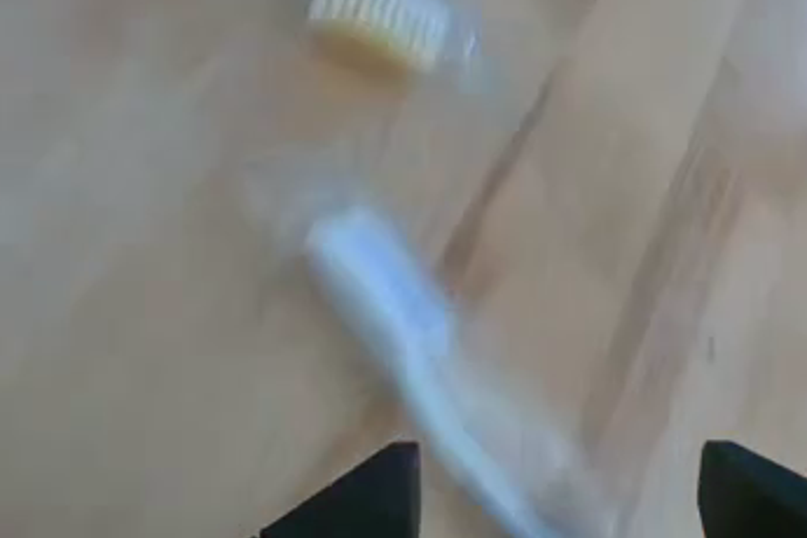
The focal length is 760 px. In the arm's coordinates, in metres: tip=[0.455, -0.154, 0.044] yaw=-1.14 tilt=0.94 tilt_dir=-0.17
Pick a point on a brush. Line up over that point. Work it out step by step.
Brush: at (506, 457)
Going straight down, the gripper lands at: (403, 505)
Gap right in the picture ≈ 0.024 m
Gap up in the picture ≈ 0.012 m
Picture right, in the arm's axes = (cos(yaw), sin(yaw)) = (cos(-1.14), sin(-1.14)) = (0.418, -0.909)
Picture up, in the arm's axes = (-sin(yaw), cos(yaw)) = (0.909, 0.418)
Move = gap right * picture right + gap up * picture up = 0.024 * (0.418, -0.909) + 0.012 * (0.909, 0.418) = (0.021, -0.017) m
Goal = tip + move = (0.455, -0.154) + (0.021, -0.017) = (0.476, -0.171) m
Length of the move = sqrt(0.021^2 + (-0.017)^2) = 0.027 m
Already lined up (within 0.02 m)? 0.027 >= 0.02, so no
